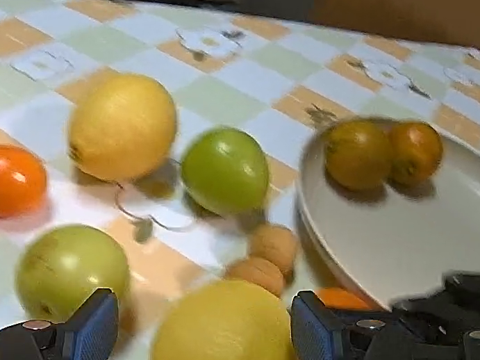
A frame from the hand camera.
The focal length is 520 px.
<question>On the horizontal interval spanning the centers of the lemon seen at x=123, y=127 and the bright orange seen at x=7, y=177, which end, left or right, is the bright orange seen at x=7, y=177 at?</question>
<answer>Left.</answer>
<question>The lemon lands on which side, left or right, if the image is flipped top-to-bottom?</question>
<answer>Left.</answer>
